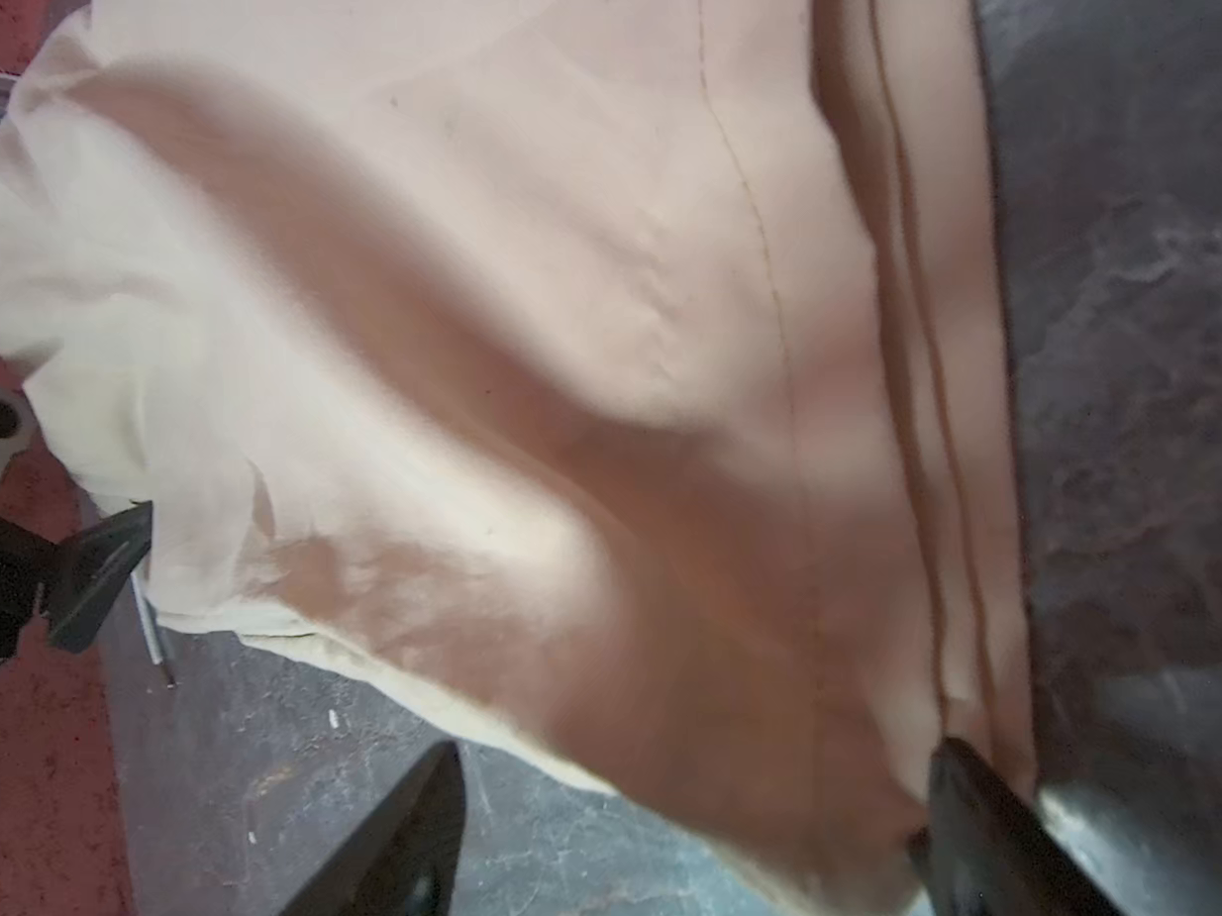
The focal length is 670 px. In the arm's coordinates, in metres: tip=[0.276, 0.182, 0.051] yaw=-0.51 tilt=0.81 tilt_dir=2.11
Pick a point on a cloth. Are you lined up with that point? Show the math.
Cloth: pixel (483, 260)
Where the gripper would land if lowered straight down: (818, 681)
Gap right in the picture ≈ -0.076 m
Gap up in the picture ≈ 0.075 m
Picture right, in the arm's axes = (cos(yaw), sin(yaw)) = (cos(-0.51), sin(-0.51)) = (0.873, -0.488)
Picture up, in the arm's axes = (-sin(yaw), cos(yaw)) = (0.488, 0.873)
Move = gap right × picture right + gap up × picture up = -0.076 × (0.873, -0.488) + 0.075 × (0.488, 0.873) = (-0.030, 0.103) m
Goal = tip + move = (0.276, 0.182) + (-0.030, 0.103) = (0.246, 0.285) m
Distance to move = √((-0.030)² + 0.103²) = 0.107 m
Lined up (within 0.02 m)? 0.107 ≥ 0.02, so no
